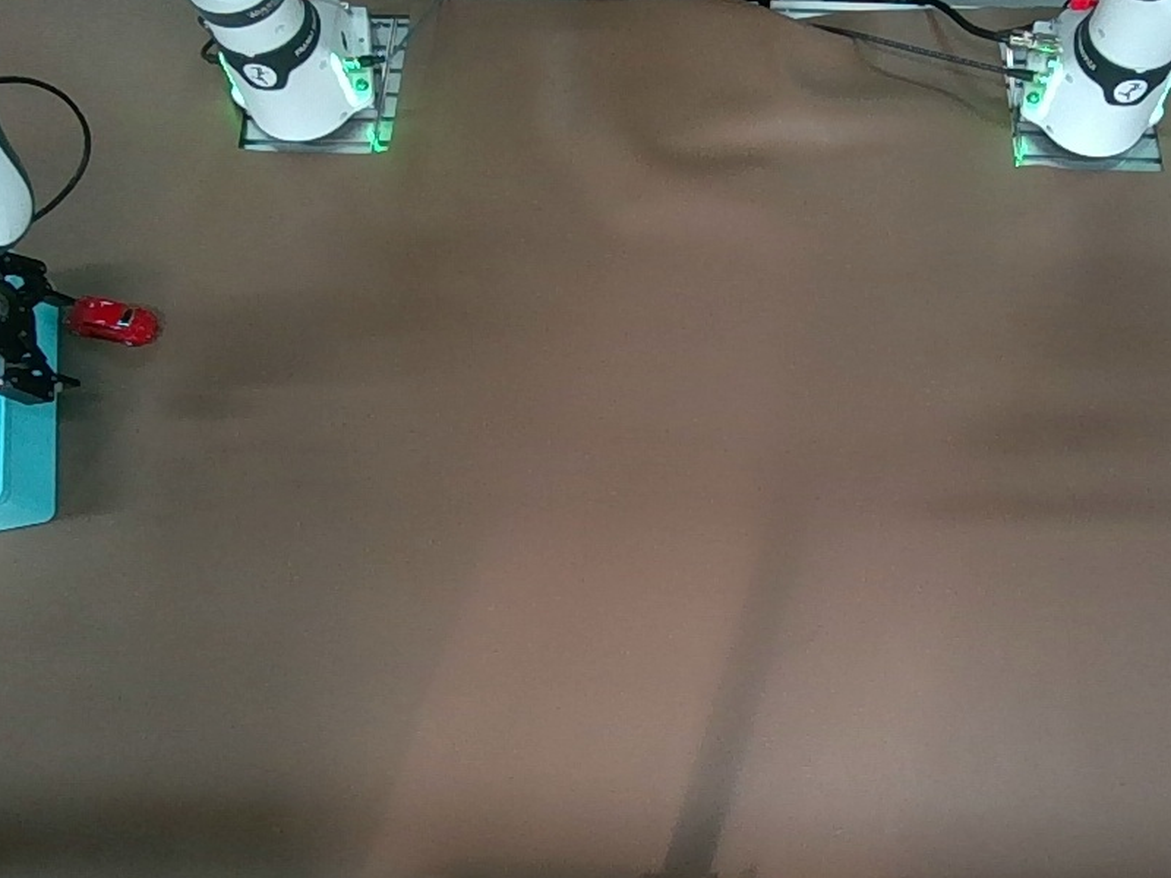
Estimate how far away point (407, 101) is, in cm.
127.5
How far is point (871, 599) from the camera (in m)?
1.063
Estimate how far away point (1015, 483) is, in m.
1.105
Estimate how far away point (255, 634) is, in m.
1.049
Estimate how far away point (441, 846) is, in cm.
97.5
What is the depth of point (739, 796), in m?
0.997
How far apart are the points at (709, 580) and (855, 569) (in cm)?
16.6
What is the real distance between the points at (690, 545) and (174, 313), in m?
0.704
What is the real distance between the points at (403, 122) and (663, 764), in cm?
88.7
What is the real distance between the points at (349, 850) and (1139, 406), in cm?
101.0
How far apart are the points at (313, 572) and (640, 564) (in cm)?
36.6
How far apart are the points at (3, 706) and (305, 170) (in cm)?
72.2
